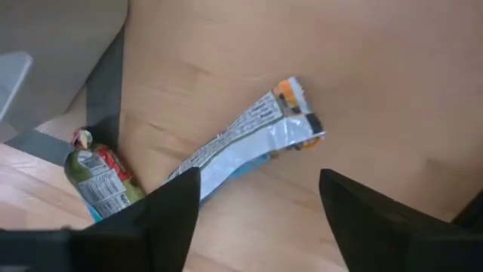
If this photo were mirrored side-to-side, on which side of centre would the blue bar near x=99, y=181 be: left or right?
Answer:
right
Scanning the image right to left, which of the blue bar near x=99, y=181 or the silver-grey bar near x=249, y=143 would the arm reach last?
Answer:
the blue bar
